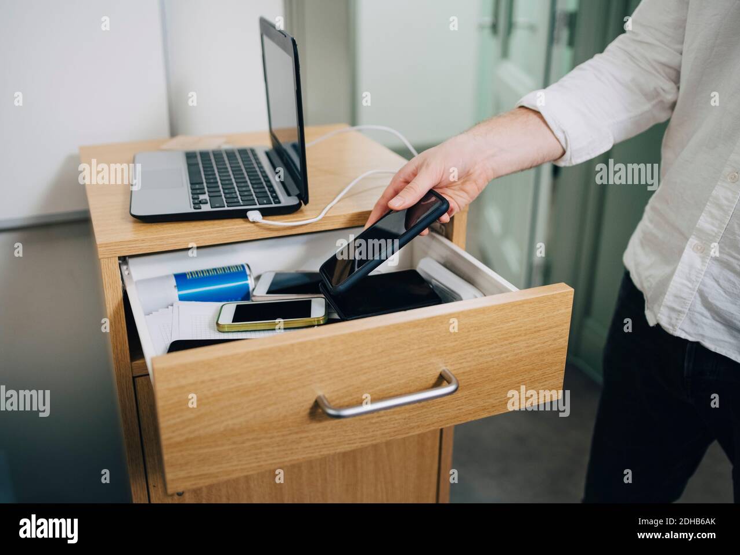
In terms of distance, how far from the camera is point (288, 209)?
2.38 feet

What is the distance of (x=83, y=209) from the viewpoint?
1.03 meters

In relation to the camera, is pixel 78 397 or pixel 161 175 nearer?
pixel 161 175

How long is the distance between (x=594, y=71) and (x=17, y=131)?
850mm

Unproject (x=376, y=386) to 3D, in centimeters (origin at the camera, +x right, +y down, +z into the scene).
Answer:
(1, 10, 56)

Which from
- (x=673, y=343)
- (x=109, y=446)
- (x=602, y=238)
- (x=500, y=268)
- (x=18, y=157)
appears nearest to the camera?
(x=673, y=343)

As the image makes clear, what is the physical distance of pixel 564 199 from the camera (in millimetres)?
1675

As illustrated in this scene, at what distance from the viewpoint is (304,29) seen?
3.97 feet

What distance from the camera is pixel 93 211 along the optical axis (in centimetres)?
74

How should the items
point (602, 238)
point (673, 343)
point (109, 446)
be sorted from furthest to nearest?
1. point (602, 238)
2. point (109, 446)
3. point (673, 343)

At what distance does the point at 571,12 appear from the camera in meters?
1.54

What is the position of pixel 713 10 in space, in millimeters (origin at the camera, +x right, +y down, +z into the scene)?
(373, -291, 669)

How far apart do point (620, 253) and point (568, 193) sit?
0.22 meters

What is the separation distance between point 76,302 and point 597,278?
49.2 inches

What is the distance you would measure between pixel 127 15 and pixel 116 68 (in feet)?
0.27

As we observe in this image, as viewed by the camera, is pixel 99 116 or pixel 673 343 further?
pixel 99 116

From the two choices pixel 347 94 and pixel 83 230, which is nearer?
pixel 83 230

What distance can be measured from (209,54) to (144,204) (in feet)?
1.50

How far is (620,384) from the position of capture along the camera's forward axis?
2.82 ft

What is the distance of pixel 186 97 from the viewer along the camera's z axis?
3.51 ft

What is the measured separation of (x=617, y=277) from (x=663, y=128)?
0.39 meters

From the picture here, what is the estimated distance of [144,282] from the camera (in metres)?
0.73

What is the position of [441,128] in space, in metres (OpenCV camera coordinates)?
(0.22, -0.45, 1.87)
